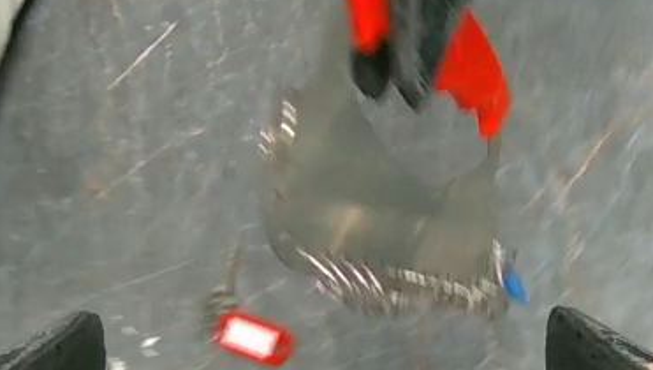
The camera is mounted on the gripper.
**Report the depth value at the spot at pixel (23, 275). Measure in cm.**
It's about 49.9 cm away.

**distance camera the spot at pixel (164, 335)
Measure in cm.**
Close to 44.6 cm.

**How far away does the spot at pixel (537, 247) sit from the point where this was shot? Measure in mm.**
The camera is 402 mm from the spot at pixel (537, 247).

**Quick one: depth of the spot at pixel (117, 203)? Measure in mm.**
Estimated at 503 mm.

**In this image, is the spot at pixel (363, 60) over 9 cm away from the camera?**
yes

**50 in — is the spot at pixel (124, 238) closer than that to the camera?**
yes

